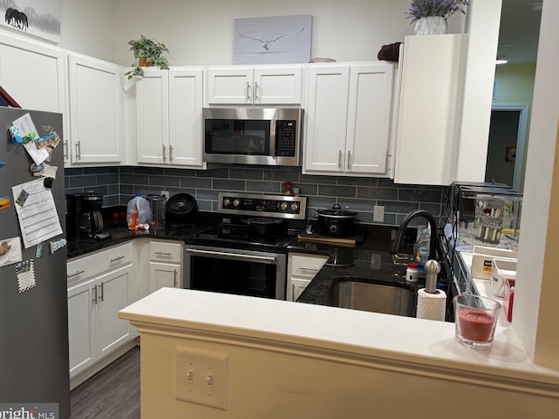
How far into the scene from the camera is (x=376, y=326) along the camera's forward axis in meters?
0.85

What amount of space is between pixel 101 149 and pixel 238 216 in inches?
45.8

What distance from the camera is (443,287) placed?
1.76 metres

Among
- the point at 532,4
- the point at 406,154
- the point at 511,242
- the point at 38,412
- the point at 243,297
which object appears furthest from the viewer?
the point at 532,4

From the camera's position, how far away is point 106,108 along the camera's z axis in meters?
3.15

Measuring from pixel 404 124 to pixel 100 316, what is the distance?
2307 millimetres

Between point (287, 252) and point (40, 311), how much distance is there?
1453 mm

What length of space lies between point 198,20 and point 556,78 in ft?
10.7

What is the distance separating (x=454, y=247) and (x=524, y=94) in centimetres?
427

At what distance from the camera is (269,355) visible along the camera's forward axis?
2.76 ft

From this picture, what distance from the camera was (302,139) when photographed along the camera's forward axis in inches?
118

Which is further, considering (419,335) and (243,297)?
(243,297)

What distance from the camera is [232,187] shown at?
356 cm

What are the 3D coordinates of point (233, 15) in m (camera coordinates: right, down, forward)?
(-0.36, -1.52, 3.37)

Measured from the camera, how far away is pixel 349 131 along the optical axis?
2.92 metres

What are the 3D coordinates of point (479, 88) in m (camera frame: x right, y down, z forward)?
(1.12, -0.67, 2.40)

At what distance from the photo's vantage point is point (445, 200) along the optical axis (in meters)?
2.91

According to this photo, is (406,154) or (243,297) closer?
(243,297)

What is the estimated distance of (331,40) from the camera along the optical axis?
3.19 m

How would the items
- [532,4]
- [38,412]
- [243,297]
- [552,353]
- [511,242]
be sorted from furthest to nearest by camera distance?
[532,4]
[38,412]
[511,242]
[243,297]
[552,353]

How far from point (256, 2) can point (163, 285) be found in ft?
7.46

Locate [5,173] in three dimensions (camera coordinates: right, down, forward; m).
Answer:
(-1.17, -0.15, 1.83)
